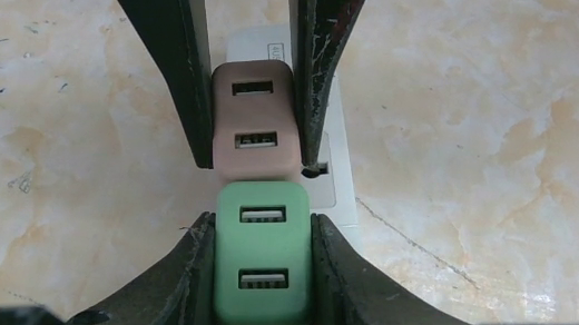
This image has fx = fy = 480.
Query: Tell me how far into the scene the green plug sits, measured from the camera. (in cm)
Result: 12.1 cm
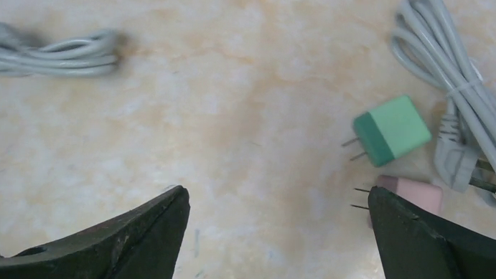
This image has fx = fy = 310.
Query: Tell me how far into the scene the green plug sits, measured from the camera. (in cm)
Result: 22.9 cm
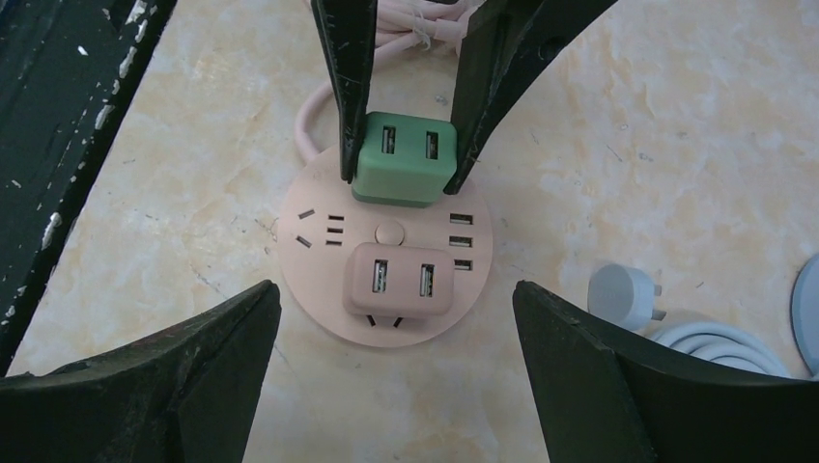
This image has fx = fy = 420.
Query: Tell me how far into the scene the pink plug at (399, 280) sits, measured from the camera. (in cm)
Result: 16.5 cm
